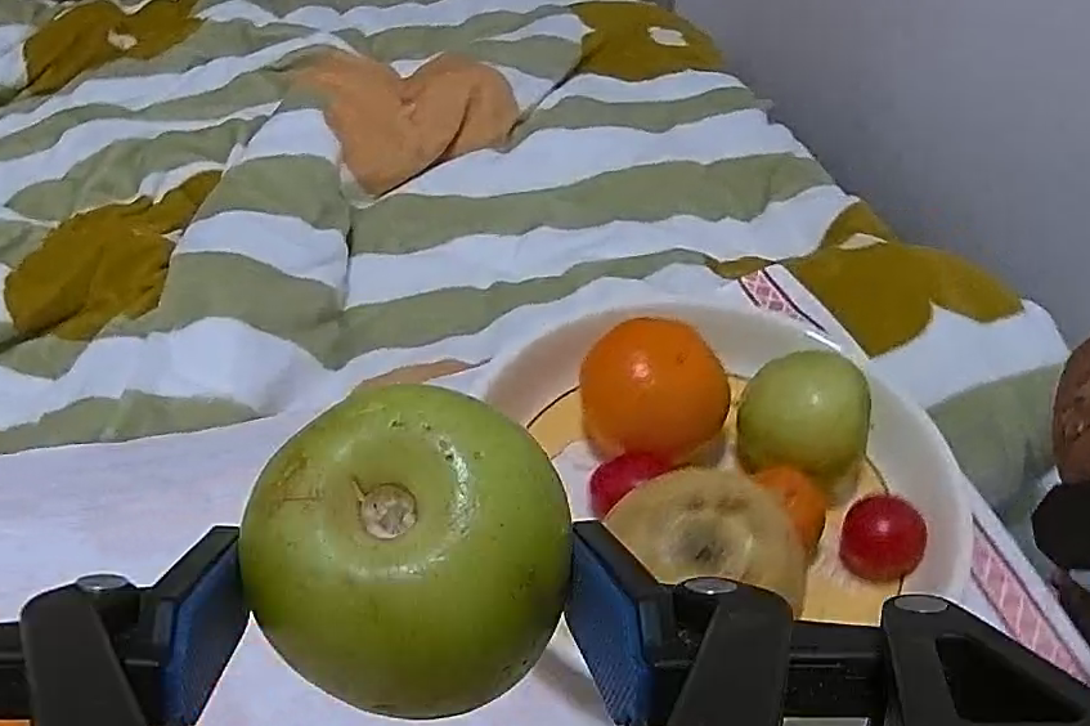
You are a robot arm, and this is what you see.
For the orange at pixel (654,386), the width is 5.8 centimeters.
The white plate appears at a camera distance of 38.4 centimeters.
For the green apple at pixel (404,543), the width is 4.7 centimeters.
